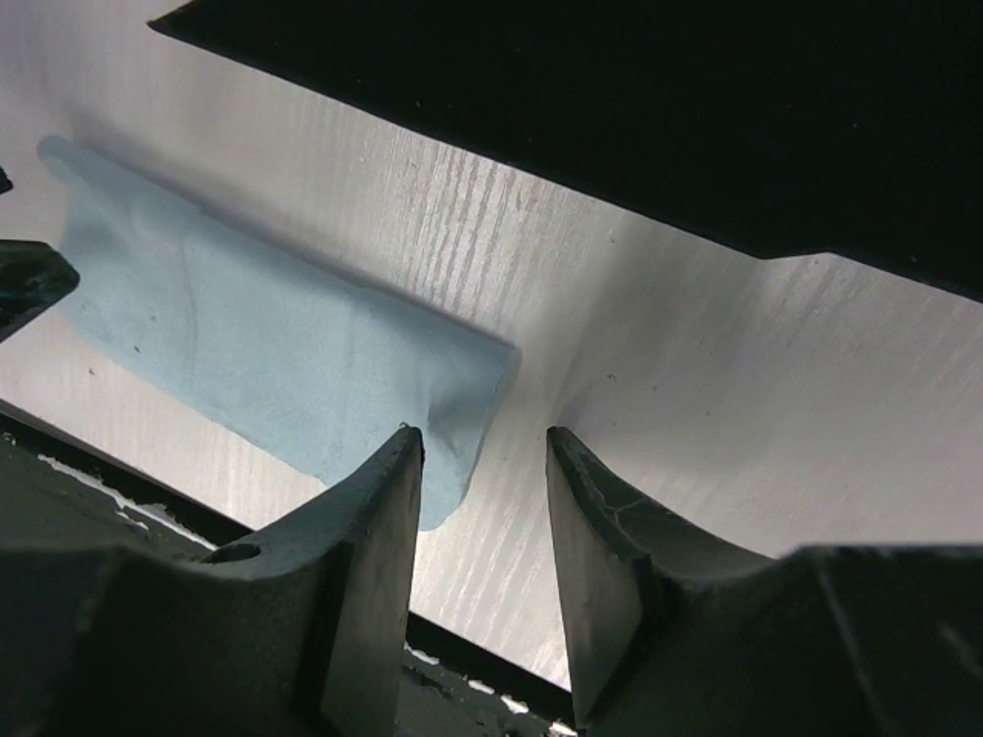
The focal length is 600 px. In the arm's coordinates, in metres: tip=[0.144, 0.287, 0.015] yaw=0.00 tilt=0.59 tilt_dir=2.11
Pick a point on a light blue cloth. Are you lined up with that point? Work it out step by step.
Light blue cloth: at (304, 360)
Where the gripper would land: (492, 427)
Gap right in the picture ≈ -0.055 m
Gap up in the picture ≈ 0.012 m
Picture right, in the arm's axes = (cos(yaw), sin(yaw)) = (cos(0.00), sin(0.00)) = (1.000, 0.000)
Picture up, in the arm's axes = (-sin(yaw), cos(yaw)) = (0.000, 1.000)
Move = gap right × picture right + gap up × picture up = -0.055 × (1.000, 0.000) + 0.012 × (0.000, 1.000) = (-0.055, 0.012) m
Target = tip + move = (0.144, 0.287) + (-0.055, 0.012) = (0.089, 0.299) m
Distance to move = √((-0.055)² + 0.012²) = 0.056 m
Lined up (within 0.02 m)? 0.056 ≥ 0.02, so no
